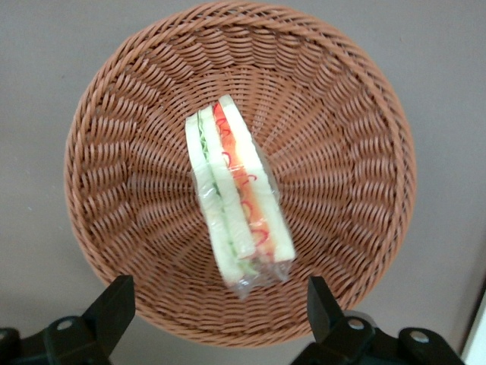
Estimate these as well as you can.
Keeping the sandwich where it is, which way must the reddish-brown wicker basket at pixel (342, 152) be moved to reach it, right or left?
left

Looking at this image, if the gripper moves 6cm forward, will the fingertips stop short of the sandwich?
No

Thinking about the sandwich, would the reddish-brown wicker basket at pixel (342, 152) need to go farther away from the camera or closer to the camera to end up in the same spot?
closer

